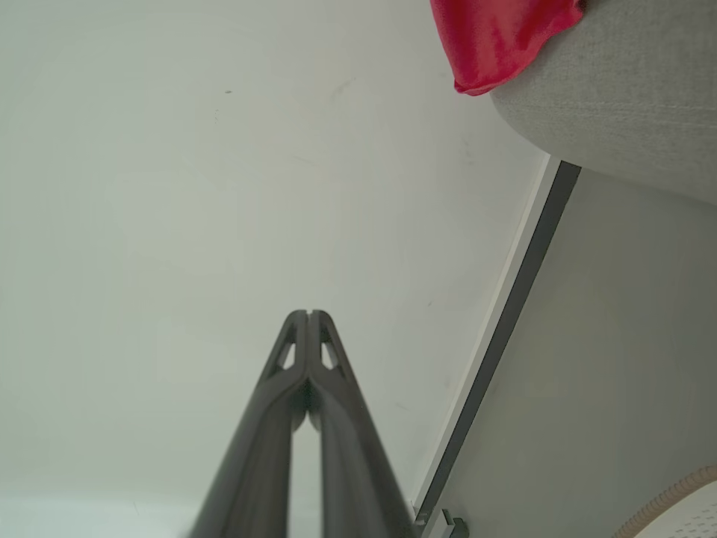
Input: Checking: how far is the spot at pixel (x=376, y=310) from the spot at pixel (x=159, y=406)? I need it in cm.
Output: About 52.9 cm.
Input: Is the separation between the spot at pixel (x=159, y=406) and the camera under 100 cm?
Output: yes
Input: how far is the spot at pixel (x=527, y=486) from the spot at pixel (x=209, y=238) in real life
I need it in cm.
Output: That's roughly 75.6 cm.
